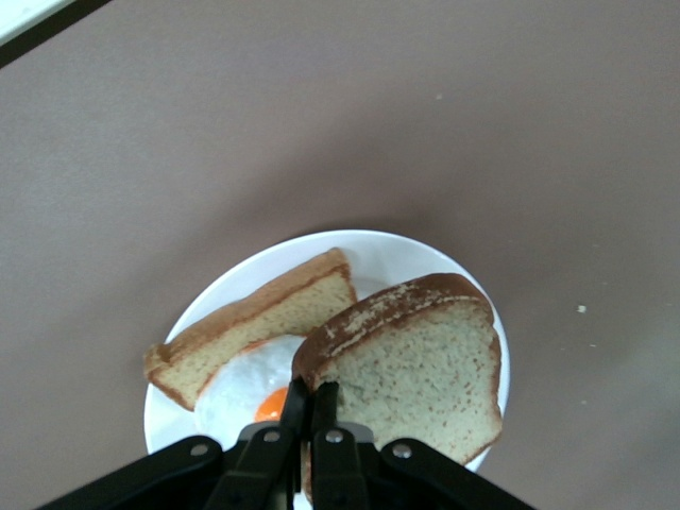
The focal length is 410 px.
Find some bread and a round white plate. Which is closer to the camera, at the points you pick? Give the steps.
Bread: at (308, 294), depth: about 21.6 cm
Round white plate: at (386, 259), depth: about 23.8 cm
Depths: 21.6 < 23.8
Closer to the camera: bread
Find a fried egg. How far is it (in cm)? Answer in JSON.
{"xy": [247, 392], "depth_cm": 19.3}
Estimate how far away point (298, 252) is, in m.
0.223
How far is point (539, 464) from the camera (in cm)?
34.3
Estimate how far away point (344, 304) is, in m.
0.223
